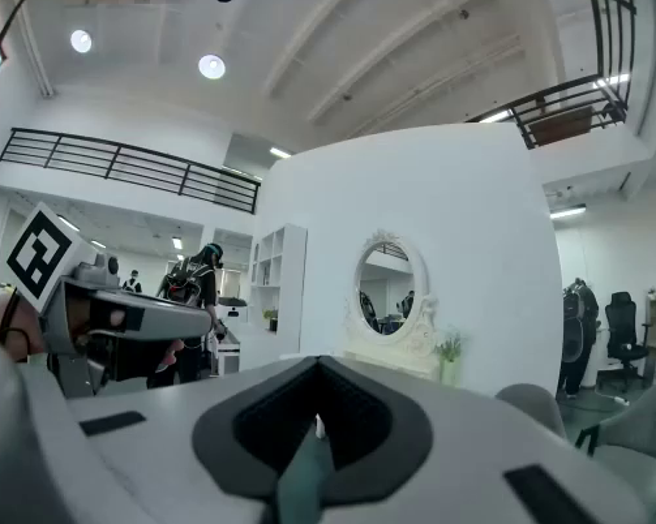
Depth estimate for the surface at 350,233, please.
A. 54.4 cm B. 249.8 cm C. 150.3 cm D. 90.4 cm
C.
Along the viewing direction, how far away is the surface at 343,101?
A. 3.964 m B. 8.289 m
A.
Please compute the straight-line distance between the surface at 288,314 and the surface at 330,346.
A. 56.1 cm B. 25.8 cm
A.
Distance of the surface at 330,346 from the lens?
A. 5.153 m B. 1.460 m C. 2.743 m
B.
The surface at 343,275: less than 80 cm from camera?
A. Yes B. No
B.
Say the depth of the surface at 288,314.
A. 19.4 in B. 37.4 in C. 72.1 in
C.
